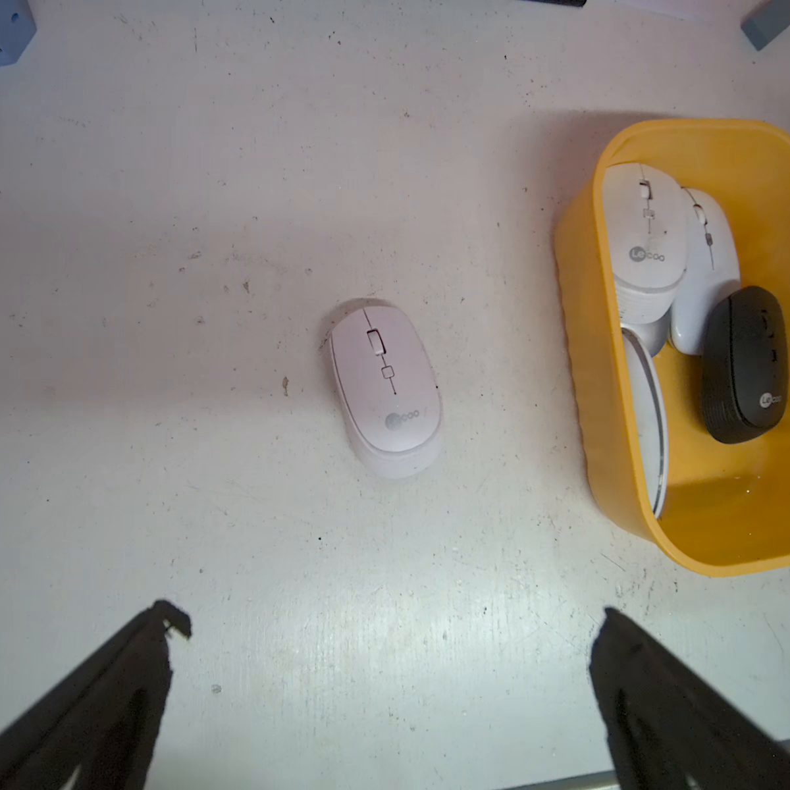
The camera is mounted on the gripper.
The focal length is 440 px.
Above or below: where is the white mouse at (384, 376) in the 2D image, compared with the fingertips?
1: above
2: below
1
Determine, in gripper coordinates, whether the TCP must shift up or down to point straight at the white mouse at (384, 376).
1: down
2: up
1
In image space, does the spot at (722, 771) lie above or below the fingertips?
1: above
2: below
2
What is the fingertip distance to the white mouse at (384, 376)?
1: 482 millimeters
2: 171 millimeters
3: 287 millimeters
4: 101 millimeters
2
